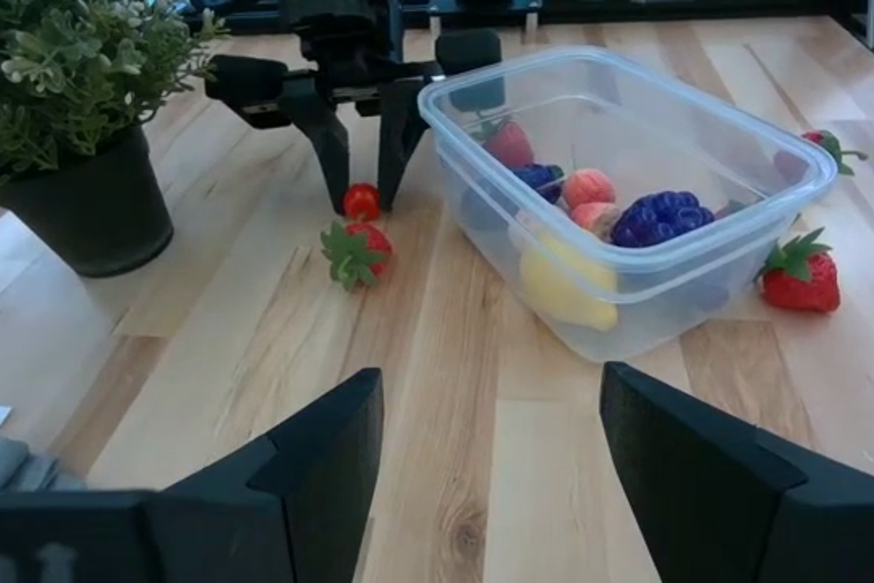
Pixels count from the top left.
Panning which way, left or right, would carry the pink fruit @ (588, 187) out of view before it ever reaches the centre? Answer: left
Which side of the strawberry @ (800, 272) needs a block so the tupperware can't slide sideways into it, right or left, from the camera's view? Answer: left
Starting above the strawberry @ (800, 272), does the gripper need to move left in the image to reach the pink fruit @ (588, 187)? Answer: yes
The tupperware sits toward which compass direction, east or west, if this photo was taken with the camera level and looking north? Answer: east
